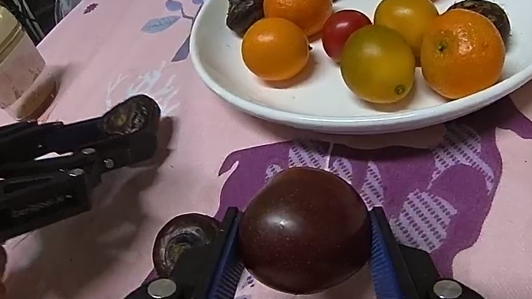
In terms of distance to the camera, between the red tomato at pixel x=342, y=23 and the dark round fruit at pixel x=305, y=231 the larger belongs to the red tomato.
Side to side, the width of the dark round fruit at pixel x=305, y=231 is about 41 millimeters.
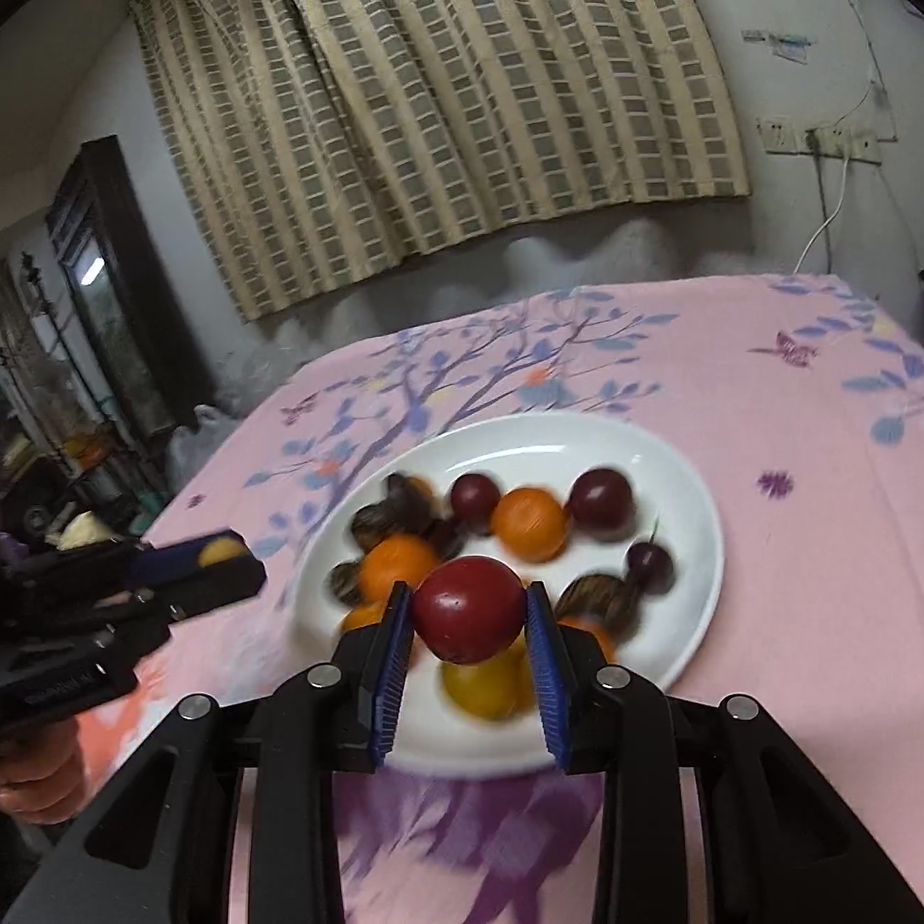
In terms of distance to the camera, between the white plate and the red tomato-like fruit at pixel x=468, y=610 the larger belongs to the white plate.
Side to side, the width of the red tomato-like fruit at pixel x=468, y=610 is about 31 millimeters.
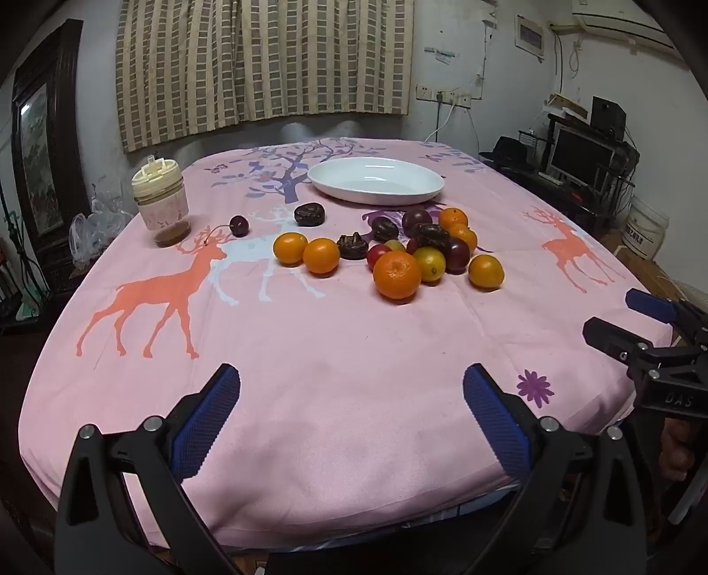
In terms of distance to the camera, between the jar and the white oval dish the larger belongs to the white oval dish.
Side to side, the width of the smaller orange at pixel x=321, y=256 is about 39 millimeters.
